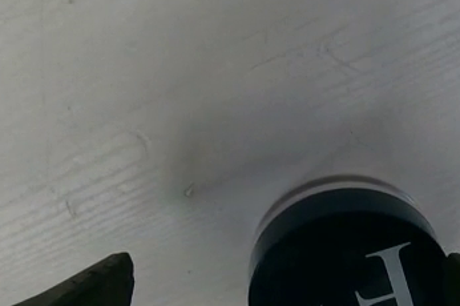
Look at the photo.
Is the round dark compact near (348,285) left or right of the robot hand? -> Right
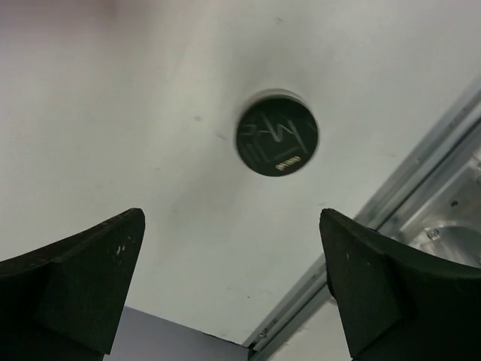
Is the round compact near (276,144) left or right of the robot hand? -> Right
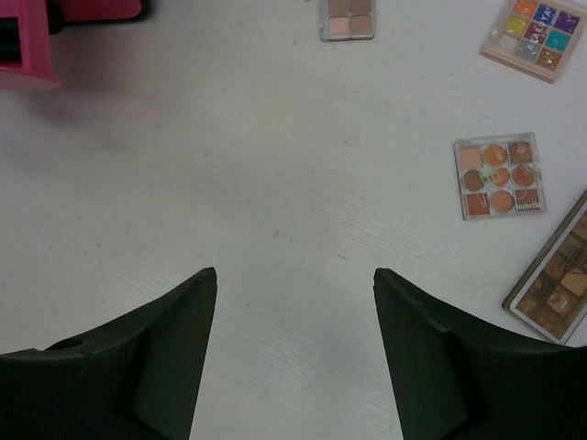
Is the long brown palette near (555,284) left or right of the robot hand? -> Right
